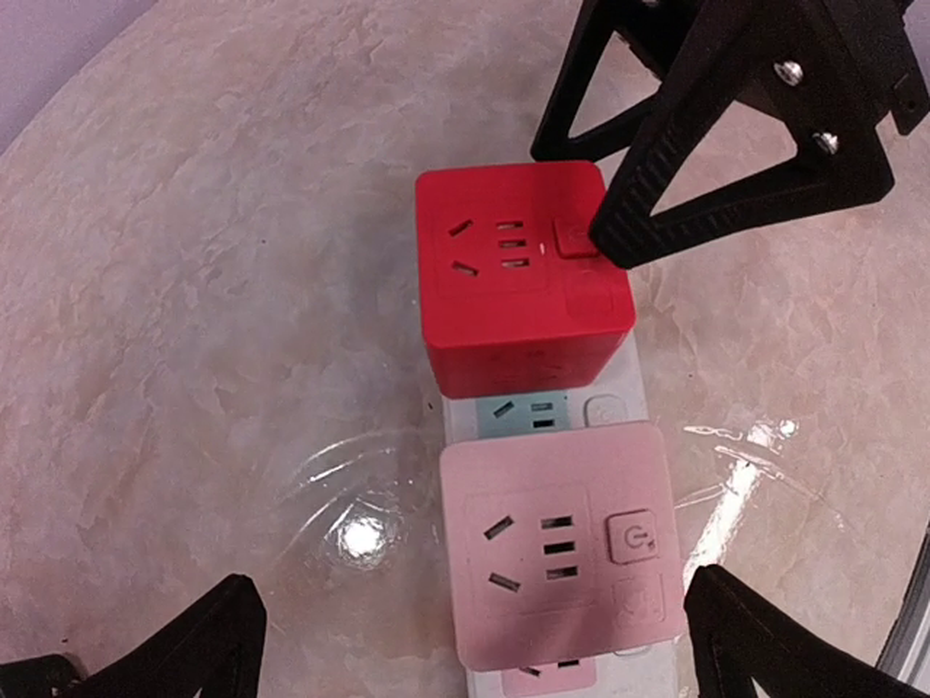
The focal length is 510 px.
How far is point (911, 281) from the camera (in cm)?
24.0
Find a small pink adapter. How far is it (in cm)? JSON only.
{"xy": [563, 538], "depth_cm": 11.8}
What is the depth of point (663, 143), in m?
0.105
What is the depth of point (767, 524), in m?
0.199
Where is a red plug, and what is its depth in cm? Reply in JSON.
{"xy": [528, 311], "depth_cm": 13.6}
